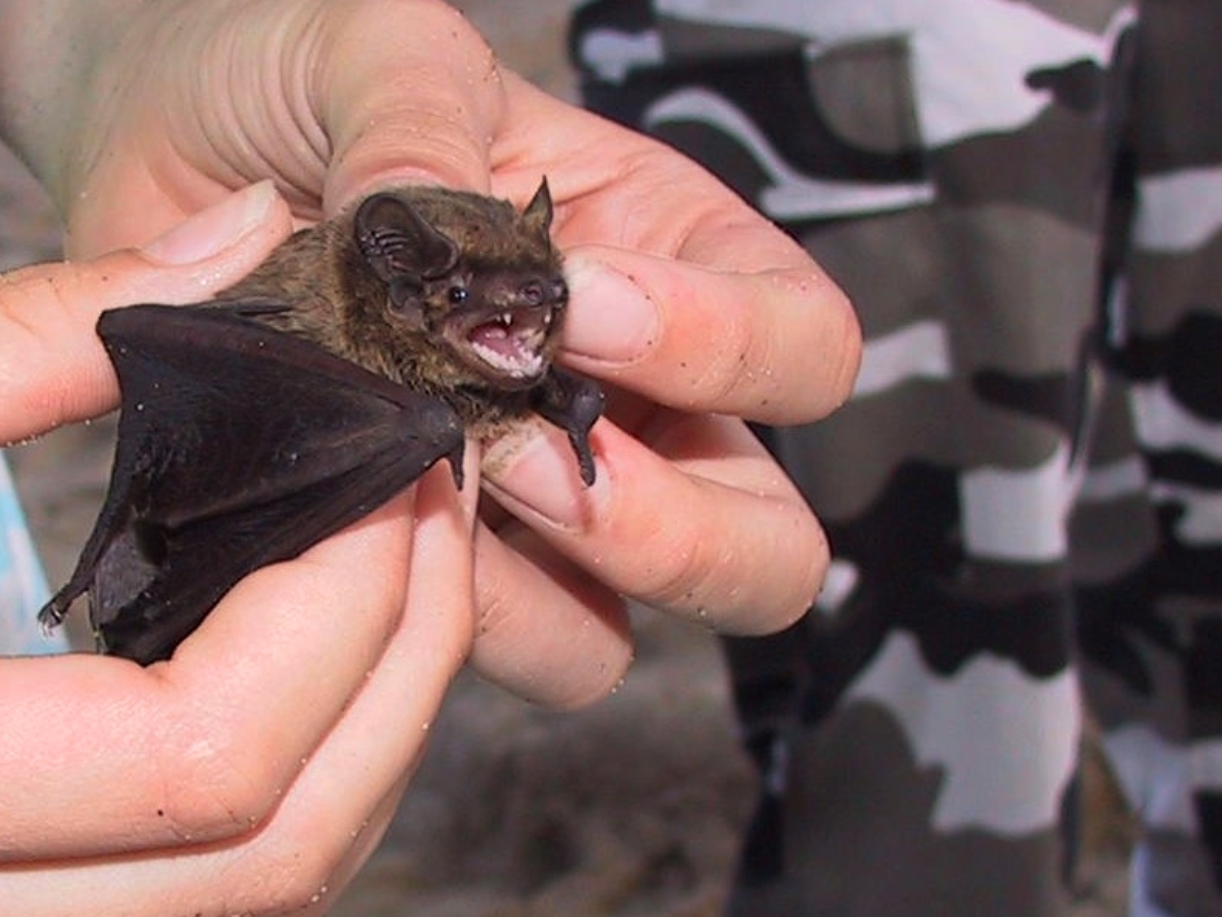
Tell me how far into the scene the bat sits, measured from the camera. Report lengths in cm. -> 32.2
